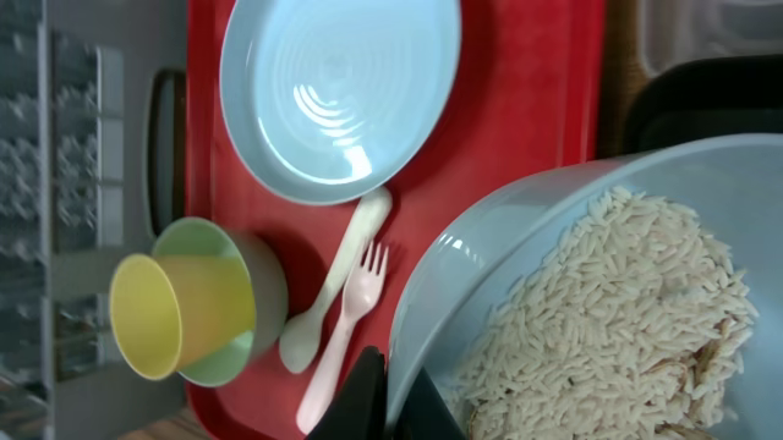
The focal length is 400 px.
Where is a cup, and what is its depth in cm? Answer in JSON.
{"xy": [180, 304], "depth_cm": 22.3}
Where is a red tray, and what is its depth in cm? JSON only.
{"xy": [515, 130], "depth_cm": 21.7}
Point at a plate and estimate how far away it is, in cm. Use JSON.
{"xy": [338, 66], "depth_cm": 26.7}
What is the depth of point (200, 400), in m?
0.338
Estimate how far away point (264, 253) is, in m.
0.284
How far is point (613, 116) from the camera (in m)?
0.193
